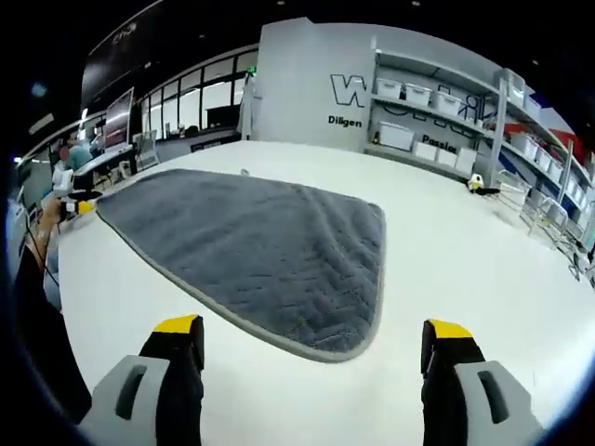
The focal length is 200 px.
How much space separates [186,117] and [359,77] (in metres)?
4.192

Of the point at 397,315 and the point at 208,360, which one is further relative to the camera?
the point at 397,315

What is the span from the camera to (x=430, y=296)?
19.3cm

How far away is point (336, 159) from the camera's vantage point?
769mm

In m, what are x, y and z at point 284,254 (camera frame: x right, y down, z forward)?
(-0.028, 0.028, 0.238)

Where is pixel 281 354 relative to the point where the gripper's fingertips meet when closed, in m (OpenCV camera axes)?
(-0.033, 0.046, 0.010)

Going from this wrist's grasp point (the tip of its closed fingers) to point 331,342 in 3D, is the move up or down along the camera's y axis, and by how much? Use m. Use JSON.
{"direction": "down", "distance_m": 0.037}

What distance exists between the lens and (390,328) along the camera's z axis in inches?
6.36

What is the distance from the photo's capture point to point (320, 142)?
102.08 inches

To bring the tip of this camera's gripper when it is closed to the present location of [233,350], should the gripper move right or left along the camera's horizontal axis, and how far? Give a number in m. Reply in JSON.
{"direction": "left", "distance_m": 0.073}

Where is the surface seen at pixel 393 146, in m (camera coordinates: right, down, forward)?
(0.994, -0.980, 1.969)

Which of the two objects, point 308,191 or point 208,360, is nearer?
point 208,360

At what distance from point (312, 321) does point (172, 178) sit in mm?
566

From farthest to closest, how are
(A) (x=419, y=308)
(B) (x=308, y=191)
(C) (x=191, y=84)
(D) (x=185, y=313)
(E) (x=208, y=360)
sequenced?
(C) (x=191, y=84)
(B) (x=308, y=191)
(A) (x=419, y=308)
(D) (x=185, y=313)
(E) (x=208, y=360)

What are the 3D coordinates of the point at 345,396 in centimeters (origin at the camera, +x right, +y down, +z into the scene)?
(2.9, 12.5, 10.8)

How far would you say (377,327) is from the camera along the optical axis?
16.2 cm

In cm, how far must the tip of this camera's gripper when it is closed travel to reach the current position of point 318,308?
4.8

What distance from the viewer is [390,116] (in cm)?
208.0

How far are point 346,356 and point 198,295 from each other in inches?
6.02

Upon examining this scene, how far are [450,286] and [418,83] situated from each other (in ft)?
9.127

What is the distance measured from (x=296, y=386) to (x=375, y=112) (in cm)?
276.2

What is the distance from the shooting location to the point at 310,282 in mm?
200

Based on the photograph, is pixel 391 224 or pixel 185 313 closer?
pixel 185 313

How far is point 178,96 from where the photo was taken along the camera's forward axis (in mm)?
3397

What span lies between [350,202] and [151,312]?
364mm

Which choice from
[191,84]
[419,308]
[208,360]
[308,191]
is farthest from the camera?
[191,84]

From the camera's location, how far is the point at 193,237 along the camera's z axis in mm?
252
